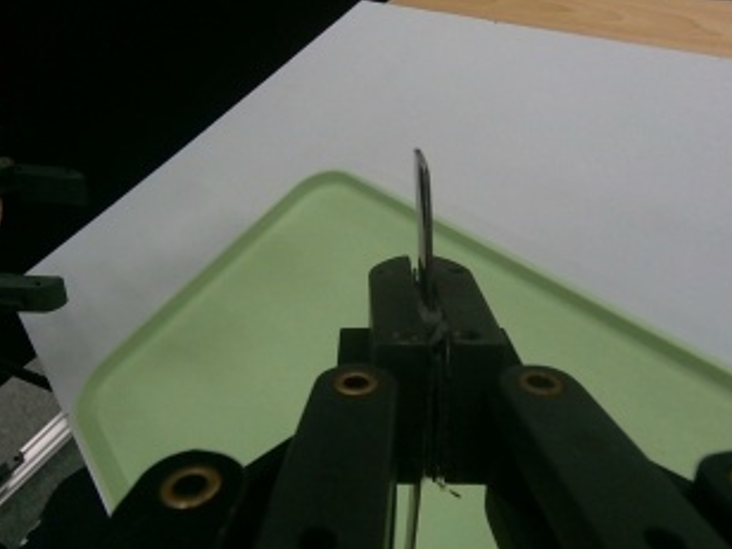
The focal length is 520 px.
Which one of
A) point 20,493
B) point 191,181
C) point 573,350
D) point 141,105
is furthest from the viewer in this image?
point 20,493

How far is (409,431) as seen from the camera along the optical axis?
8.1 cm

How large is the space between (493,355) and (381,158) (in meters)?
0.362

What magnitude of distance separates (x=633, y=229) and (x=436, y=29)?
1.022 feet

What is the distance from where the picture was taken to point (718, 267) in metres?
0.272

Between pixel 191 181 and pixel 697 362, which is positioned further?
pixel 191 181

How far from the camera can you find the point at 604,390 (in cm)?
25.4

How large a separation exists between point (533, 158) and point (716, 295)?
152 millimetres

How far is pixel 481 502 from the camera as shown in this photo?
24.8 centimetres

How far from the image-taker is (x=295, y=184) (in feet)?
1.458

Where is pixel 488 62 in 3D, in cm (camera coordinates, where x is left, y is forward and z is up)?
(-10.7, 44.7, 18.5)

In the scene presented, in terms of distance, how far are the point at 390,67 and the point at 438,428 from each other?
474 mm

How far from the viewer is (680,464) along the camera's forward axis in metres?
0.226

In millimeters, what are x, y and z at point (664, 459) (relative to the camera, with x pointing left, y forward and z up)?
(-134, 229, -83)

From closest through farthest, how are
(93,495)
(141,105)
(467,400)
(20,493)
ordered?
(467,400) < (93,495) < (141,105) < (20,493)

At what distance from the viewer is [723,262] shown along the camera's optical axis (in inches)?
10.75

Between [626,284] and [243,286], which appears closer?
[626,284]

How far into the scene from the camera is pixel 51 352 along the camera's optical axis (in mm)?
427

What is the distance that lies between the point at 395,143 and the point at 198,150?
0.739 feet

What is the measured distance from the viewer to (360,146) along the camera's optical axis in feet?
1.454

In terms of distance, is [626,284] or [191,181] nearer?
[626,284]

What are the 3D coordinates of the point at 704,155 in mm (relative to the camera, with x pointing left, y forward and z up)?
(-210, 315, 74)

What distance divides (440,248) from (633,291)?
0.392 ft
